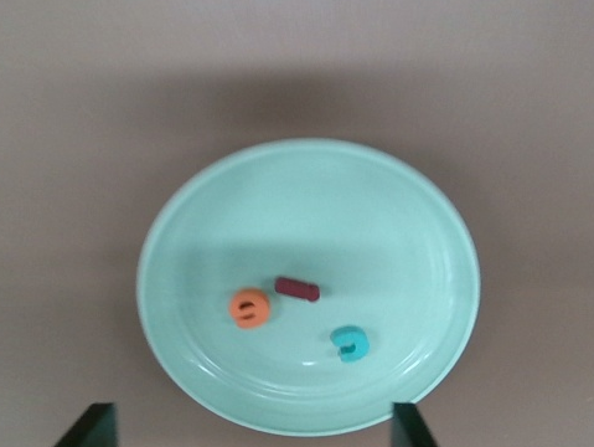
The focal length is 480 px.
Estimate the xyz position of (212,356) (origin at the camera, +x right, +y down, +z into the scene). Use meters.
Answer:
(-0.055, 0.087, 0.309)

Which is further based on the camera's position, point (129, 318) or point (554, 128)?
point (129, 318)

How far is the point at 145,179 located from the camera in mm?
278

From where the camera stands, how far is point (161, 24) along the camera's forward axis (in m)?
0.248

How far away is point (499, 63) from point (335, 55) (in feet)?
0.287

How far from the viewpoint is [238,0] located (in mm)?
245

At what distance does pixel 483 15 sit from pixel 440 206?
0.329 feet

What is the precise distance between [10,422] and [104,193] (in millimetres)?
201

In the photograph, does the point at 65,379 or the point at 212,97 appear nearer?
the point at 212,97

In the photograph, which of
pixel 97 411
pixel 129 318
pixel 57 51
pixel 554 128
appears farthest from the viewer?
pixel 129 318

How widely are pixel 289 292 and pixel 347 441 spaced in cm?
14.1

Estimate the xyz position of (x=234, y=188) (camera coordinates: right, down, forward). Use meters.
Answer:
(-0.035, -0.020, 0.269)

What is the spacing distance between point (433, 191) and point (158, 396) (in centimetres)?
23.5

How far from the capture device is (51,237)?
0.291m

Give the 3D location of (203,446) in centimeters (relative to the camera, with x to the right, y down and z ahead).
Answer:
(-7.0, 16.7, 35.4)

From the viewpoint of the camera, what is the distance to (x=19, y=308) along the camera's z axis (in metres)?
0.308

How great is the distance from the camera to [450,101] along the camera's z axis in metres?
0.266

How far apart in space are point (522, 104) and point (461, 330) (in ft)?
0.442

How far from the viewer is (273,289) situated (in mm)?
300

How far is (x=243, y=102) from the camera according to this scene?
0.264 meters

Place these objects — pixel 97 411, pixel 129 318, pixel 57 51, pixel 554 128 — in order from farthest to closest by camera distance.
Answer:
pixel 129 318
pixel 554 128
pixel 57 51
pixel 97 411

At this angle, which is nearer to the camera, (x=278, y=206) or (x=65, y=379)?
(x=278, y=206)

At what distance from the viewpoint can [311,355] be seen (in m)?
0.317
